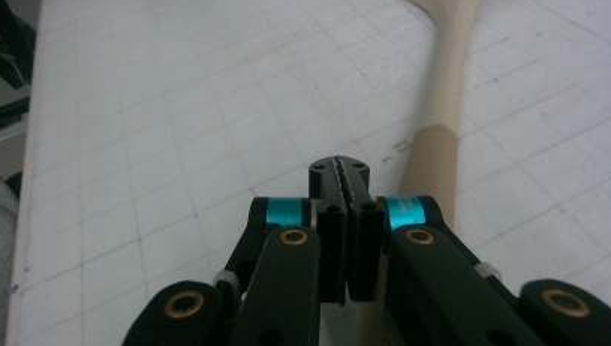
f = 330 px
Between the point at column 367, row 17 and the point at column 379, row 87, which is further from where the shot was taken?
the point at column 367, row 17
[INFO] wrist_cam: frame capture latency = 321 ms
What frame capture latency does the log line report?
The reported frame capture latency is 321 ms.
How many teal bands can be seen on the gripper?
There are two teal bands.
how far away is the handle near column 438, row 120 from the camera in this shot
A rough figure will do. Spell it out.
fourteen centimetres
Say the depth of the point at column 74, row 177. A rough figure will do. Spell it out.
fifteen centimetres
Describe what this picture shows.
A black gripper with teal bands is held over a white surface marked with grid lines, next to a long, pale wooden utensil with a darker tan section.
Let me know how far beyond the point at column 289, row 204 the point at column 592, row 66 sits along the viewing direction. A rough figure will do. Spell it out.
six centimetres
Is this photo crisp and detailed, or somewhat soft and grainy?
It is somewhat soft and grainy.
